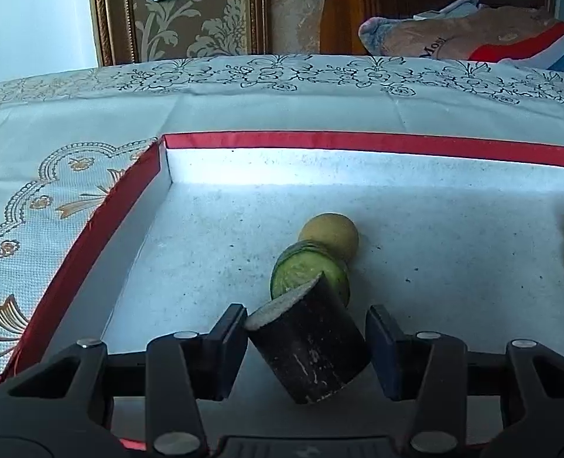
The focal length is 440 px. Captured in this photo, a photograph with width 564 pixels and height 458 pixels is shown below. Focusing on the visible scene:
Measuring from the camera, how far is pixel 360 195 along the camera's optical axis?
0.263m

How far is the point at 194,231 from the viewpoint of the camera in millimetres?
240

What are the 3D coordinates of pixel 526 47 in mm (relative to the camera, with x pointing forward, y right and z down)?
(1123, 755, -560)

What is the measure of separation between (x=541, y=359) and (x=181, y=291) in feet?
0.526

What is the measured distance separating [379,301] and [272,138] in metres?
0.121

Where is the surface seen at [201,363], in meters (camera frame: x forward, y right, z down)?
(0.103, -0.020, 0.033)

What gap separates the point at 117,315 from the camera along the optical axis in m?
0.191

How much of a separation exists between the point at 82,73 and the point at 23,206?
1.070ft

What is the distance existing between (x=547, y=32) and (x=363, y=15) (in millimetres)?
857

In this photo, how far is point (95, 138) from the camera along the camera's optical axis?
0.350 m

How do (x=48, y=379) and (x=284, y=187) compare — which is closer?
(x=48, y=379)

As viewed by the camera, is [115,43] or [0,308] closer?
[0,308]

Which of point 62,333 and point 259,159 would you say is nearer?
point 62,333

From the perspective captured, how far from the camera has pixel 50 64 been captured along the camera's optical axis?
2.352 feet

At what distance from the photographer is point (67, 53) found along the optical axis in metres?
0.719

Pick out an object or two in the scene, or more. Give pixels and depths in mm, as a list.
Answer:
- tray [100, 224]: 201 mm

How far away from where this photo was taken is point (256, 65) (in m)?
0.494

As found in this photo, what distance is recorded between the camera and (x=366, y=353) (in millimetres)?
133
